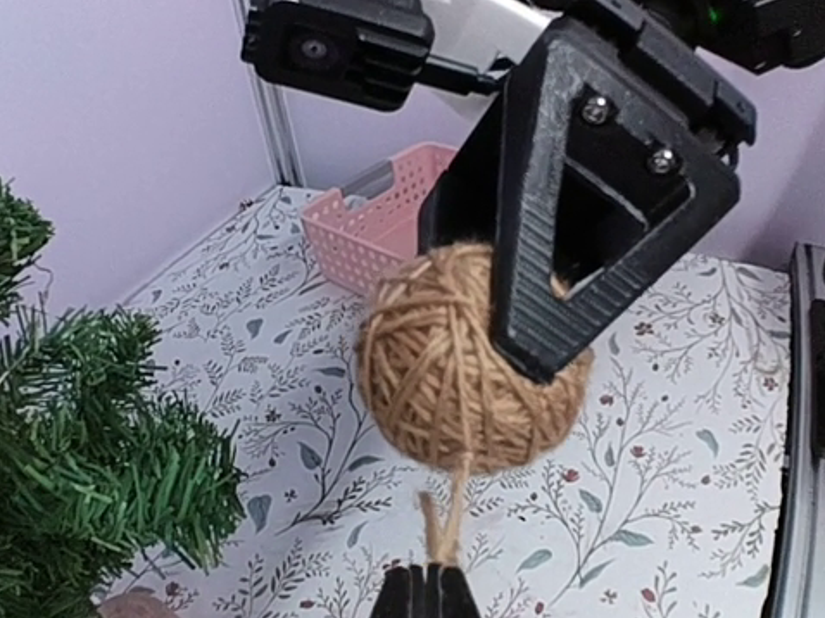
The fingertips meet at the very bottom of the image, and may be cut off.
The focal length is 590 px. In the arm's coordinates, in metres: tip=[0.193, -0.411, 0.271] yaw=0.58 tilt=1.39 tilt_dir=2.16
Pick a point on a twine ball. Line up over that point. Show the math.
Twine ball: pixel (449, 403)
Spot straight below the gripper: below the picture
Offset right in the picture ~ 0.006 m
Offset up in the picture ~ 0.033 m
Picture right, in the arm's axes = (cos(yaw), sin(yaw)) = (cos(0.58), sin(0.58)) = (0.836, 0.548)
Picture up, in the arm's axes = (-sin(yaw), cos(yaw)) = (-0.548, 0.836)
Move = offset right * picture right + offset up * picture up = 0.006 * (0.836, 0.548) + 0.033 * (-0.548, 0.836) = (-0.013, 0.031) m
Goal = tip + move = (0.193, -0.411) + (-0.013, 0.031) = (0.180, -0.380) m
Distance to move = sqrt((-0.013)**2 + 0.031**2) = 0.034 m
Lined up already (within 0.02 m)? 0.034 >= 0.02, so no
